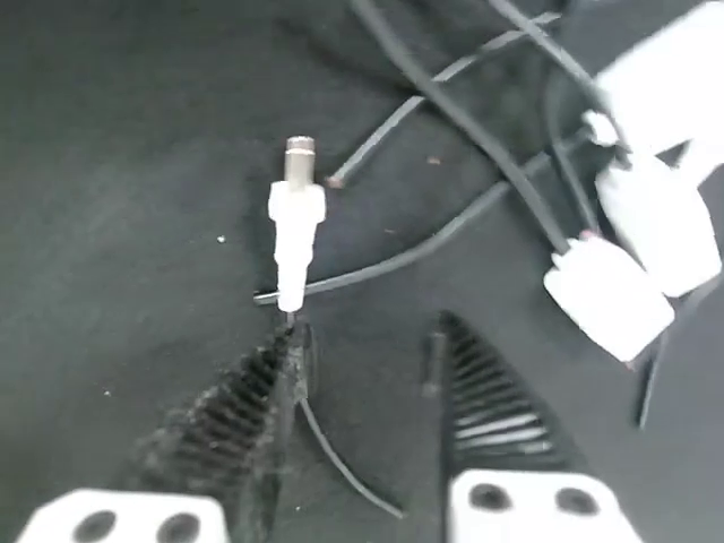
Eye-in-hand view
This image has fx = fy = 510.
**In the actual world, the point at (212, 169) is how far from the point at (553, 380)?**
Roughly 18.1 cm

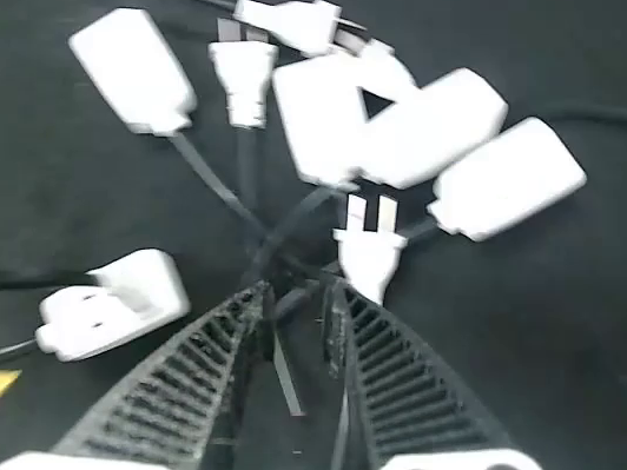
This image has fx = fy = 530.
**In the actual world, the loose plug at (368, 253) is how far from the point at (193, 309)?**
Roughly 7.9 cm

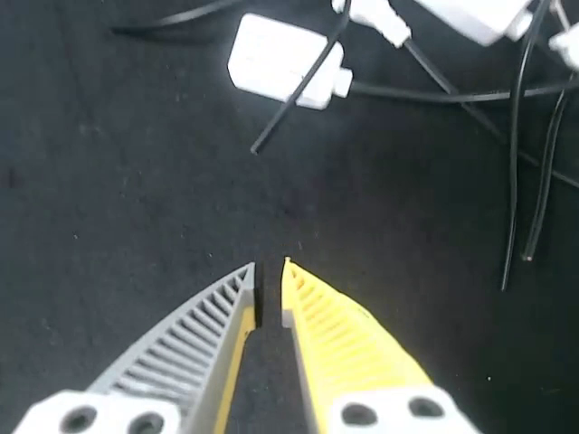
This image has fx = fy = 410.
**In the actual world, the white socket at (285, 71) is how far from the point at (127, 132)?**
Roughly 9.1 cm

